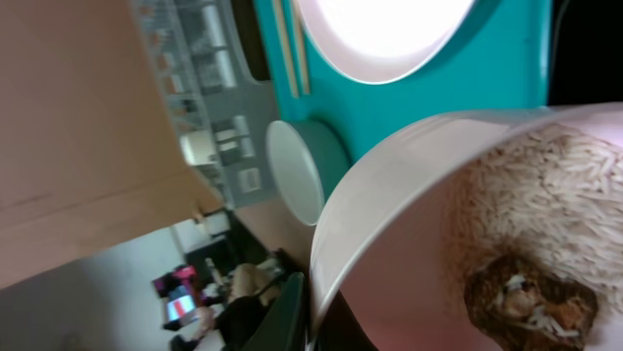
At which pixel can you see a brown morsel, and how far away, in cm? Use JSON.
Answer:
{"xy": [529, 299], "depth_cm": 12.3}

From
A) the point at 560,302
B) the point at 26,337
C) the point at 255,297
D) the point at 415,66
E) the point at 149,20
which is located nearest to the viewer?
the point at 560,302

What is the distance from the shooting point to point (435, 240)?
0.13 metres

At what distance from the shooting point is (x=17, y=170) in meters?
0.79

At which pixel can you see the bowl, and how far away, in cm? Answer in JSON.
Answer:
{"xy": [411, 225], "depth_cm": 12.3}

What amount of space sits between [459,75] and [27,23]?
963mm

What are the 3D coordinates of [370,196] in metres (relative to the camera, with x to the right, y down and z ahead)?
(0.015, 0.005, 0.080)

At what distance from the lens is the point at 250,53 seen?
419 millimetres

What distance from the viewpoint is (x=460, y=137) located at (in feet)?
0.23

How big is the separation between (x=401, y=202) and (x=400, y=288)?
0.08 m

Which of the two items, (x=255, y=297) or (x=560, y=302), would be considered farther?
(x=255, y=297)

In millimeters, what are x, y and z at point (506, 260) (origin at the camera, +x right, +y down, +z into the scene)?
(77, 34, 127)

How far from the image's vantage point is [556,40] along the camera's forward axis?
0.14 m

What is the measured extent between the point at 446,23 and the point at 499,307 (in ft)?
0.50

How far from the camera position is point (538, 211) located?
0.383 feet

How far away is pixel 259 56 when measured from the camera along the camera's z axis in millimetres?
428

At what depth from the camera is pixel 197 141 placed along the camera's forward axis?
553 millimetres

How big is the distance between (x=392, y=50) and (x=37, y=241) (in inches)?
41.34

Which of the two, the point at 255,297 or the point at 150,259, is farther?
the point at 150,259
